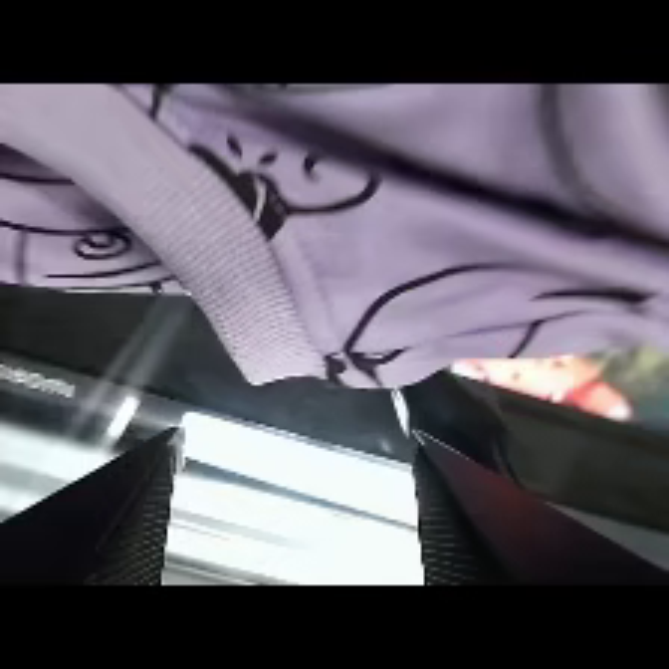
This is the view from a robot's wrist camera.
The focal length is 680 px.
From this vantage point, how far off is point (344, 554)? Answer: 224 mm
